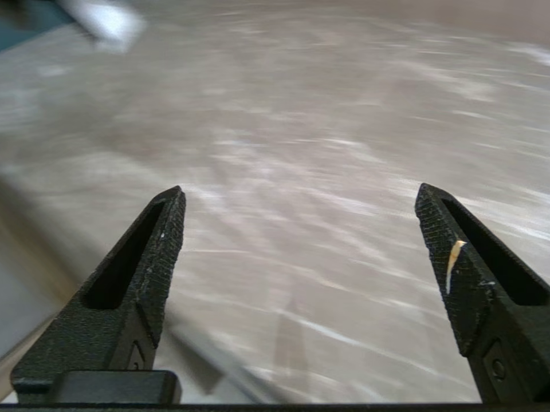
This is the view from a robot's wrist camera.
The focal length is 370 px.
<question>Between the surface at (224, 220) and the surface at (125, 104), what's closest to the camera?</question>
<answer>The surface at (224, 220).</answer>
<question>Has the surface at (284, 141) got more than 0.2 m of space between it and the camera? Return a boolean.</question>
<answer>True</answer>
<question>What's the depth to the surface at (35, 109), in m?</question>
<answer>0.412 m.</answer>
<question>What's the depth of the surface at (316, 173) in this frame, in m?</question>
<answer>0.315 m.</answer>
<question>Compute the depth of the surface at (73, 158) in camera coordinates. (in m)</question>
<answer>0.351 m.</answer>
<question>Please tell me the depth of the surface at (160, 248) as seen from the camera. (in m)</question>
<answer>0.093 m.</answer>
